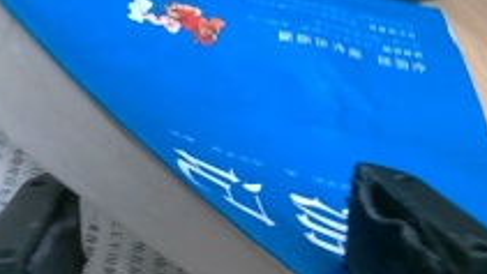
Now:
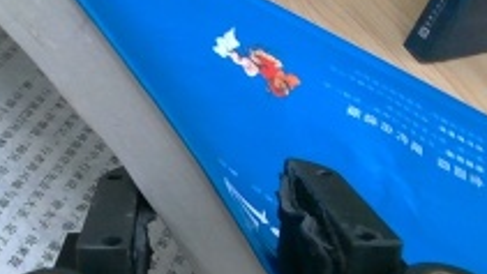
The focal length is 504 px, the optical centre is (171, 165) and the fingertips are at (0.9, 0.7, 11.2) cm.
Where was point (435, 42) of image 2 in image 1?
out of view
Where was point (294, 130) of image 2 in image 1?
[231, 72]
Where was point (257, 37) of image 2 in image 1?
out of view
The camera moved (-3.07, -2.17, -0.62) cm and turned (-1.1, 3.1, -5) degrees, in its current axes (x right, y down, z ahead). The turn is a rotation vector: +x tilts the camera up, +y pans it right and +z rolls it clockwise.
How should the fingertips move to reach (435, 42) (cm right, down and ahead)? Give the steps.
In image 1: out of view, so can't triangulate
Depth by eye ≈ 26.0 cm
Right of the camera = (x − centre x) × depth / focal length = (435 − 171) × 26.0 / 504 = 13.6 cm
Down from the camera = (y − centre y) × depth / focal length = (42 − 165) × 26.0 / 504 = -6.3 cm
From the fingertips = (right, down, depth) − fingertips = (13.6, -6.3, 26.0) − (0.9, 0.7, 11.2) = (12.7, -7.0, 14.8) cm
Between the fingers? no
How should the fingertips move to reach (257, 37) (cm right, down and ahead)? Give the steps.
In image 1: out of view, so can't triangulate
Depth by eye ≈ 19.0 cm
Right of the camera = (x − centre x) × depth / focal length = (257 − 171) × 19.0 / 504 = 3.2 cm
Down from the camera = (y − centre y) × depth / focal length = (37 − 165) × 19.0 / 504 = -4.8 cm
From the fingertips = (right, down, depth) − fingertips = (3.2, -4.8, 19.0) − (0.9, 0.7, 11.2) = (2.3, -5.5, 7.8) cm
Between the fingers? no
